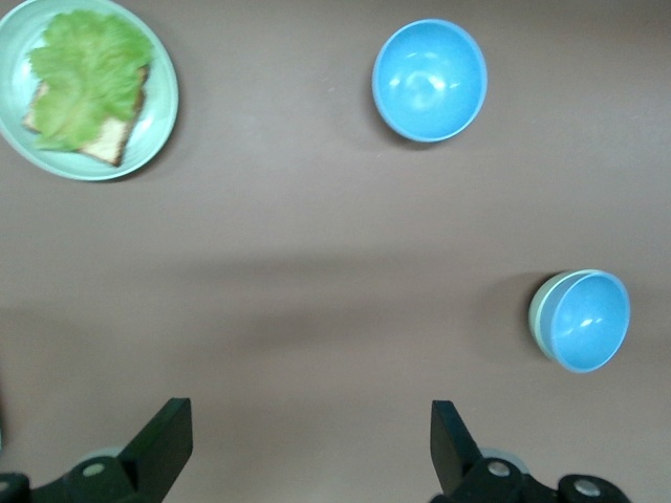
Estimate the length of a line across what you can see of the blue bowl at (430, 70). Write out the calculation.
Real span: about 13.6 cm
Opposite edges: (388, 39), (471, 122)
Span in pixels = sqrt((471 - 388)^2 + (122 - 39)^2) = 117 px
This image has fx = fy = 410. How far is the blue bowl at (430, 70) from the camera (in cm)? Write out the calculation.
Depth = focal length * real span / span in pixels = 410 * 13.6 / 117 = 47.7 cm
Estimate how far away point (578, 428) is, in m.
0.64
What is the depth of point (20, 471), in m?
0.54
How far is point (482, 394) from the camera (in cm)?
60.9
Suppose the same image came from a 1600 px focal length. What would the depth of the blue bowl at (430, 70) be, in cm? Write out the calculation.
Depth = focal length * real span / span in pixels = 1600 * 13.6 / 117 = 186.0 cm
